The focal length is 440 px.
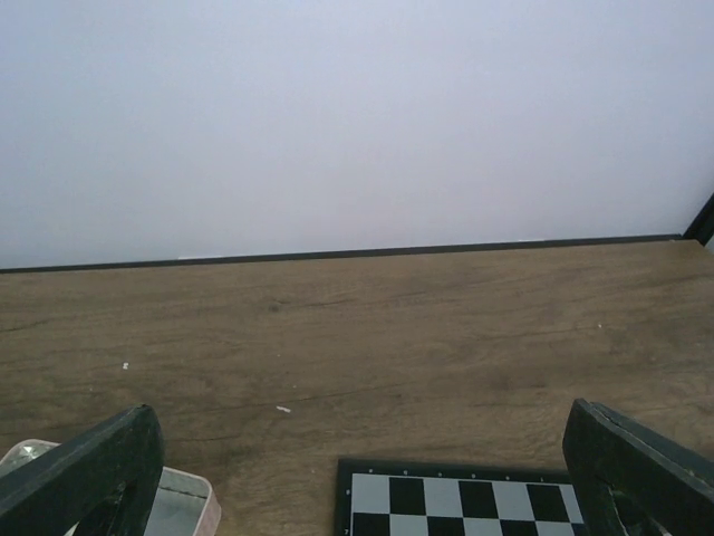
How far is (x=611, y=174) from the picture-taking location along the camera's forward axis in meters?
0.686

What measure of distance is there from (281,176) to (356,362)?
262 mm

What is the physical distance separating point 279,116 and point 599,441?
516 millimetres

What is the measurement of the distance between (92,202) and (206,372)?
10.88 inches

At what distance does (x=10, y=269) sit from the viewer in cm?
59.1

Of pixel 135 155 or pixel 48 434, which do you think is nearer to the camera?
pixel 48 434

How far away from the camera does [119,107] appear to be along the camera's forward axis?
1.595ft

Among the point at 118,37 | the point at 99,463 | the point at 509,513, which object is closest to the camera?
the point at 99,463

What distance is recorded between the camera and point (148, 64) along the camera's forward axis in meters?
0.462

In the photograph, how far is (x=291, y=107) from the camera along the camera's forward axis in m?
0.523

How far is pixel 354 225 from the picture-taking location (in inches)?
25.86

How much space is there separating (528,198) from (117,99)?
576 millimetres

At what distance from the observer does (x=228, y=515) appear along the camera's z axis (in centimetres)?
37.2

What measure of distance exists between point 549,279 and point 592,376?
0.172 meters

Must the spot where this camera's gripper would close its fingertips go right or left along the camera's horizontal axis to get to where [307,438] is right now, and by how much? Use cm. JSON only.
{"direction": "left", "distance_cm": 5.4}

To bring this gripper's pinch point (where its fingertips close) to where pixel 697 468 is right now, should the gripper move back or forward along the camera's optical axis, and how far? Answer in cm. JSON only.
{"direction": "back", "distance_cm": 3.3}

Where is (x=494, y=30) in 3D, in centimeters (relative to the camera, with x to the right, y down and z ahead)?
(15.6, -28.1, 50.6)

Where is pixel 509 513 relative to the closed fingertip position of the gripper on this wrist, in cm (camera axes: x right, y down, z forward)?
(12.8, 17.5, 28.2)

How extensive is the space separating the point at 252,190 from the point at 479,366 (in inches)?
14.47

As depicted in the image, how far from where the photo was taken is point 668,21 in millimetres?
537

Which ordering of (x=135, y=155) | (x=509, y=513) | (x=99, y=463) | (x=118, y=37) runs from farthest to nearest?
(x=135, y=155) → (x=118, y=37) → (x=509, y=513) → (x=99, y=463)

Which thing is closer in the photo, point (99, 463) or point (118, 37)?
point (99, 463)

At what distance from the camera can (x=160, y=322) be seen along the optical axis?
525mm

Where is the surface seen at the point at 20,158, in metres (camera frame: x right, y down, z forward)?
(-0.396, -0.132, 0.502)

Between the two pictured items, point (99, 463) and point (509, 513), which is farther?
point (509, 513)

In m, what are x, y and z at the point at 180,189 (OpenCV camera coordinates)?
(-0.235, -0.107, 0.565)

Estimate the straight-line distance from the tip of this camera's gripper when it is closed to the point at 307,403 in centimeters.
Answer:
38.4
